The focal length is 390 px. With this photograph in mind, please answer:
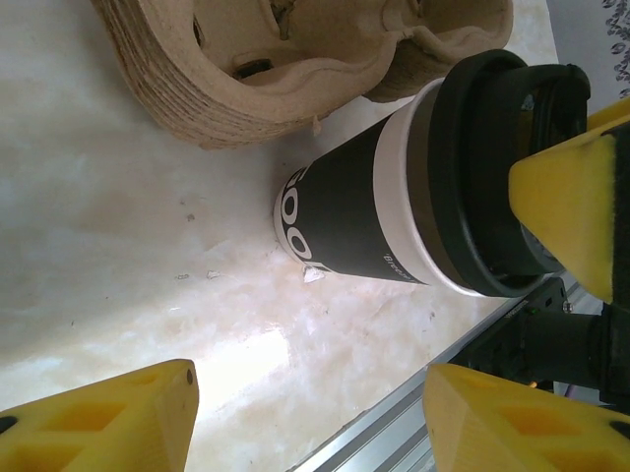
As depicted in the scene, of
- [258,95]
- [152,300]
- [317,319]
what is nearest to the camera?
[258,95]

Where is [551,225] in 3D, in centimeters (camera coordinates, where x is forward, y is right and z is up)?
(9.1, 5.8, 0.3)

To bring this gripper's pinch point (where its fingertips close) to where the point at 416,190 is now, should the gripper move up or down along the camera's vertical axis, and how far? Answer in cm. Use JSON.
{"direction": "up", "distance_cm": 5.1}

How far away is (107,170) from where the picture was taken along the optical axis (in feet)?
0.582

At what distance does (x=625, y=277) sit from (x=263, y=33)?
0.541 feet

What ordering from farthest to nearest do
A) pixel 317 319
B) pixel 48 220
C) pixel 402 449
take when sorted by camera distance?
pixel 402 449 > pixel 317 319 > pixel 48 220

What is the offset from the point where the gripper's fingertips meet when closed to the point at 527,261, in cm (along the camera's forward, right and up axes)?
(2.7, 6.8, 2.7)

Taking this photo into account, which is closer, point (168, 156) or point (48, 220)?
point (48, 220)

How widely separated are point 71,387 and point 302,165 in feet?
0.548

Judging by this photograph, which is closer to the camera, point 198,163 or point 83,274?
point 83,274

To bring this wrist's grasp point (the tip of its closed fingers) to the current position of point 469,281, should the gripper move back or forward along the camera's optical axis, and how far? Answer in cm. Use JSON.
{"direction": "forward", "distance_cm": 3.5}

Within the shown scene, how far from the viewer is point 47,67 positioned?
0.167 metres

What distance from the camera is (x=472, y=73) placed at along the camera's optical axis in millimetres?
125

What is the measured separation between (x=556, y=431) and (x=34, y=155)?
197mm

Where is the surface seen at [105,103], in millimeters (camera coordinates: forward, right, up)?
(179, -95, 63)

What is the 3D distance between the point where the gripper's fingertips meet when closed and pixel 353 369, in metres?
0.170

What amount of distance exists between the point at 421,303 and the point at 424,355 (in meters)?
0.040

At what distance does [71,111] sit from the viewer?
17.1 cm

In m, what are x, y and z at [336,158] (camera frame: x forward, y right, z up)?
(0.179, 0.013, 0.037)

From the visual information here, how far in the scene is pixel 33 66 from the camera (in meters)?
0.164

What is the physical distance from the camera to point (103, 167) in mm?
177

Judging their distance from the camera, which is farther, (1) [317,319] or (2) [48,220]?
(1) [317,319]

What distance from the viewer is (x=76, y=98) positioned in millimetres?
172

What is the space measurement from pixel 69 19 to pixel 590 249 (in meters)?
0.216

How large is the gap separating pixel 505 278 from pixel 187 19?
0.131 meters

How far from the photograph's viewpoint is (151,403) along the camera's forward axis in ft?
0.228

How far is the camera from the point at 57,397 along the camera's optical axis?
0.071m
